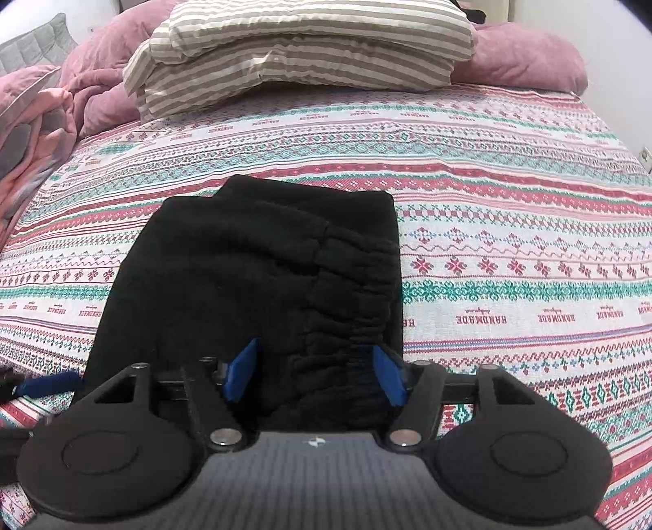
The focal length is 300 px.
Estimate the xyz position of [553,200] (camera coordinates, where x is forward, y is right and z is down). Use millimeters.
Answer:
(248, 260, -87)

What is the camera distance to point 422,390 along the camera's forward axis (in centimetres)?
7.6

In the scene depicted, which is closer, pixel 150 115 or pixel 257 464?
pixel 257 464

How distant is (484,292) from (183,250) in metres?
0.219

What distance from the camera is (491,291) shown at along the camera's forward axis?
7.99 inches

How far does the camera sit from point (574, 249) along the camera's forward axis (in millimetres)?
212

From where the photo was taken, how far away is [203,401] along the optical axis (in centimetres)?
6.8

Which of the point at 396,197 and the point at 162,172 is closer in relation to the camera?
the point at 396,197

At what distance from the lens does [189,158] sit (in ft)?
1.216

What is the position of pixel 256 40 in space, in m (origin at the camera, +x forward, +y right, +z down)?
(0.336, -0.087, -0.349)

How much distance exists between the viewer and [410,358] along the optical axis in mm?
186

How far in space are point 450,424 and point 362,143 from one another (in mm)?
302

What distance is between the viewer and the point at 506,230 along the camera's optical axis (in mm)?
236

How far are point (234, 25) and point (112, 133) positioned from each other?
1.328 ft

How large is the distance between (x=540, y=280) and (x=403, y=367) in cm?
19.2

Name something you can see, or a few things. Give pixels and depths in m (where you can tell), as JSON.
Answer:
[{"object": "pink-and-teal patterned bedspread", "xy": [509, 228], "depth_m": 0.236}, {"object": "black knitted pants", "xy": [252, 281]}]

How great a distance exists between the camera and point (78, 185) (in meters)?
0.405

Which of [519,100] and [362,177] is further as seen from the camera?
[519,100]
